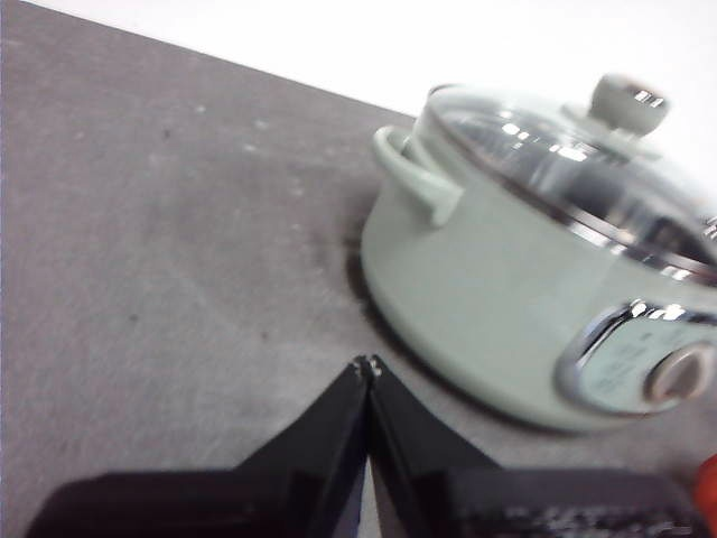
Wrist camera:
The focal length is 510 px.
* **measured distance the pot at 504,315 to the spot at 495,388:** 0.049 metres
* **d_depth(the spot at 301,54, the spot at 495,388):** 0.437 metres
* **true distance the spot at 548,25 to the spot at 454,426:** 0.720 metres
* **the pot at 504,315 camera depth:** 0.279 metres
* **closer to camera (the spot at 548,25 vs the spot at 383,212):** the spot at 383,212
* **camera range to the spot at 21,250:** 0.298 metres
